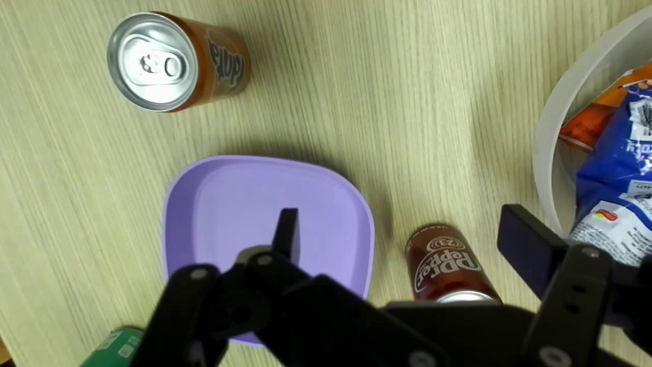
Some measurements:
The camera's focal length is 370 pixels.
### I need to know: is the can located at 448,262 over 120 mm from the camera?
Yes.

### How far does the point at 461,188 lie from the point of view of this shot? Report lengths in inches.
About 12.7 in.

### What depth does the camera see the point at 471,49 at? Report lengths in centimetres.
About 29.0 cm.

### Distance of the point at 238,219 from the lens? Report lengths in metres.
About 0.347 m.

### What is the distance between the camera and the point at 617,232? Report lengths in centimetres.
About 22.2 cm.

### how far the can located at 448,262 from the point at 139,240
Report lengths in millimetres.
About 289 mm.

